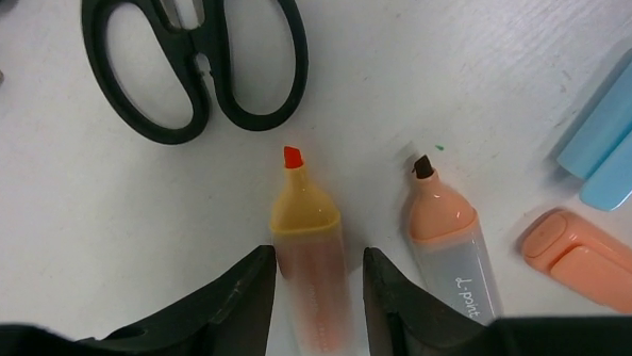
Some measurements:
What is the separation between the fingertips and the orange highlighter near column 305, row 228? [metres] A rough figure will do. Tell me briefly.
About 0.02 m.

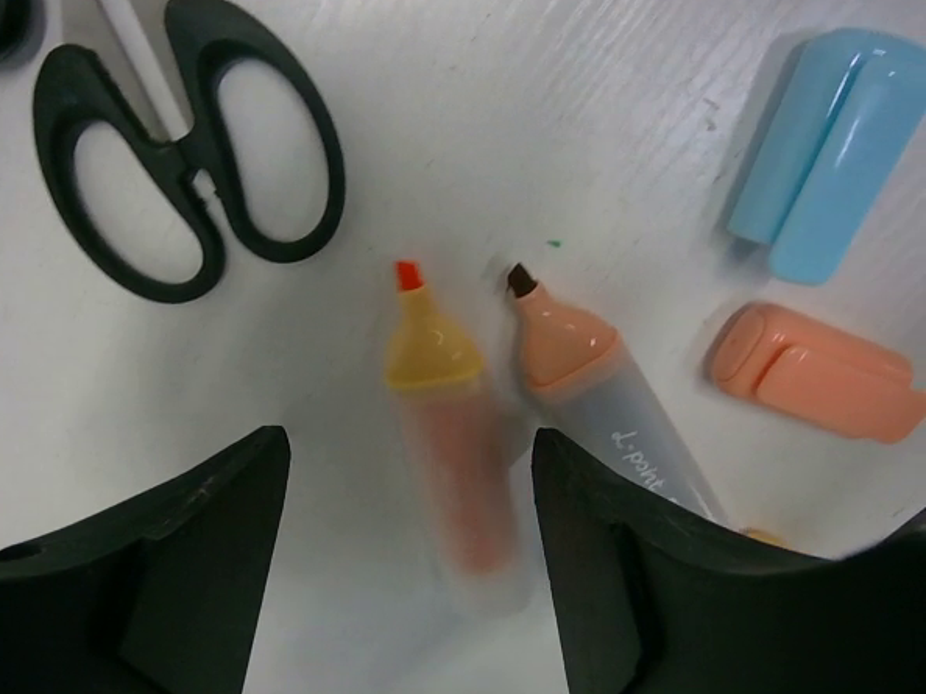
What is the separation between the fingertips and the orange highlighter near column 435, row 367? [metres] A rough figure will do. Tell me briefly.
About 0.02 m.

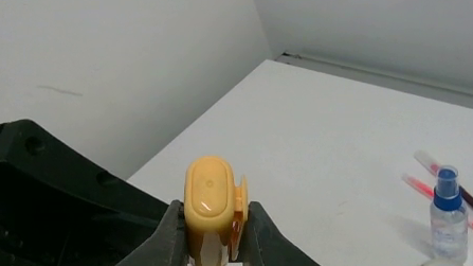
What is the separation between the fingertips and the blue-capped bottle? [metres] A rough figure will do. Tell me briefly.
About 0.29 m.

